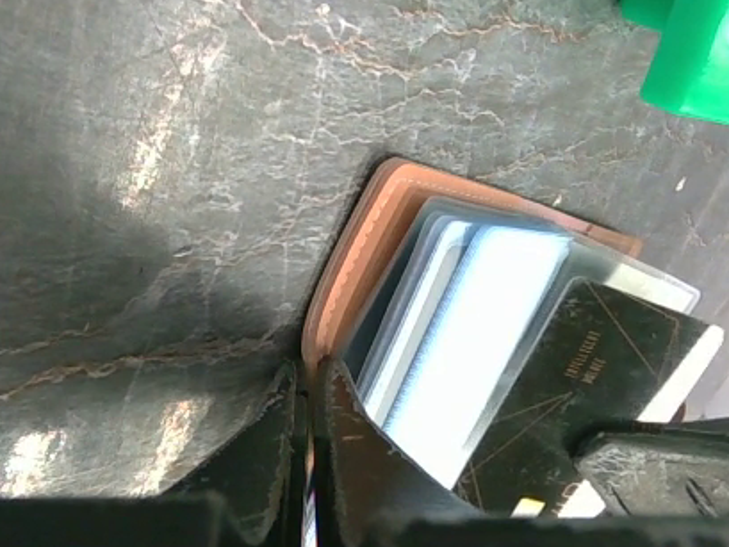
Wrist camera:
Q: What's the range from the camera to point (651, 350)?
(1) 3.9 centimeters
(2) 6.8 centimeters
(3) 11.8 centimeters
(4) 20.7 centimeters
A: 4
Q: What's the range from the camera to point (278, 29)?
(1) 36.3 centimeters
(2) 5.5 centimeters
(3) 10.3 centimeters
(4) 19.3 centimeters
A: 3
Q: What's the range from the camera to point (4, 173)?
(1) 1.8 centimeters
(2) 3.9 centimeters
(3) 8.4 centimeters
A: 3
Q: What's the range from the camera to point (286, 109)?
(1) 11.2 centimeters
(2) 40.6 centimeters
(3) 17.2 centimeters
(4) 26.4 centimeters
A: 1
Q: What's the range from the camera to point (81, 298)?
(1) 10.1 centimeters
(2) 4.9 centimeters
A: 1
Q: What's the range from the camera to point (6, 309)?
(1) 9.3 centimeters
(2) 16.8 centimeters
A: 1
